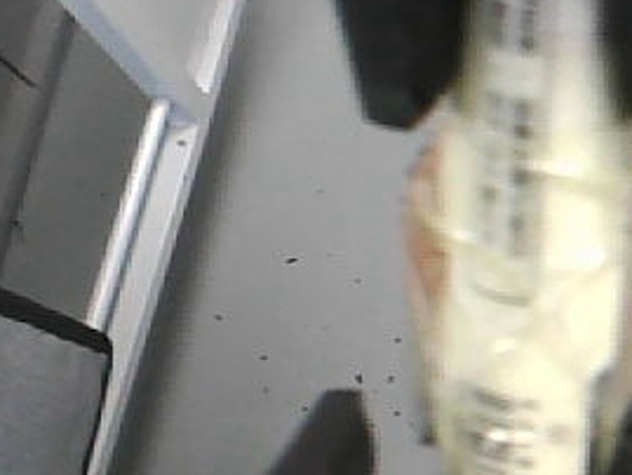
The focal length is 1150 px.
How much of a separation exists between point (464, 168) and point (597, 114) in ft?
0.04

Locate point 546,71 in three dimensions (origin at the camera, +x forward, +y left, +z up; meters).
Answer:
(0.083, -0.017, 0.012)

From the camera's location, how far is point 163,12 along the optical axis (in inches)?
25.36

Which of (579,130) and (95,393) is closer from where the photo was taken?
(579,130)

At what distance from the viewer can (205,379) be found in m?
1.12

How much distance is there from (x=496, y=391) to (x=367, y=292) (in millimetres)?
1015

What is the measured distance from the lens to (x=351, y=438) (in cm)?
10.2

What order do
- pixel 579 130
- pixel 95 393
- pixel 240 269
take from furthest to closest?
pixel 240 269, pixel 95 393, pixel 579 130

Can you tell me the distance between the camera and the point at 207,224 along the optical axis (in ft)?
3.80

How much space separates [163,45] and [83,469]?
23.2 centimetres

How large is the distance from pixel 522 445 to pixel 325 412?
0.067 ft

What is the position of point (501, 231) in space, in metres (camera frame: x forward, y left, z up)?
(0.090, -0.014, 0.000)

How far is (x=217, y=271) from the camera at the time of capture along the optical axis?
3.752 feet

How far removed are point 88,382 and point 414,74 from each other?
22.71 inches

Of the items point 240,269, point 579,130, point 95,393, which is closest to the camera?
point 579,130

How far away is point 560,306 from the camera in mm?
91

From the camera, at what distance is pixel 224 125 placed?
1185 millimetres

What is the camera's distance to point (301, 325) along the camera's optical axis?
1.11 m

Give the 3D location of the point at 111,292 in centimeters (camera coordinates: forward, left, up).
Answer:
(66.6, 11.1, -2.9)

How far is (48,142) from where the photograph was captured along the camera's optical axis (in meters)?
1.20

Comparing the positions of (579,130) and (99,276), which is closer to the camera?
(579,130)
